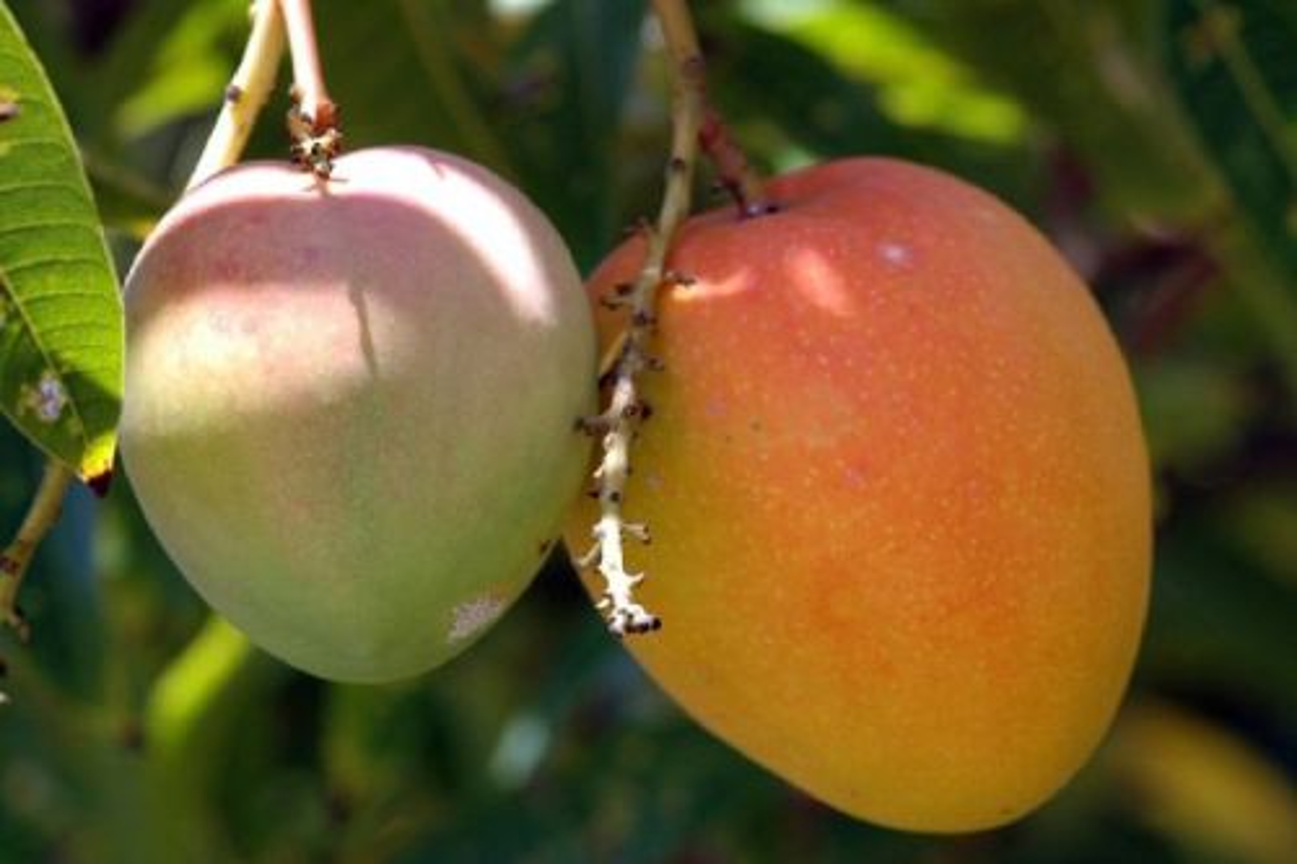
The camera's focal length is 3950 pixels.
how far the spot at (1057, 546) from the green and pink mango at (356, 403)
about 13.8 centimetres
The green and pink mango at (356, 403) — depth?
about 66.0 centimetres
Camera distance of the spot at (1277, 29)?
about 88.5 centimetres
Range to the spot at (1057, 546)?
about 71.8 centimetres
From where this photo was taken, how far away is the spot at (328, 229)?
about 67.5 centimetres
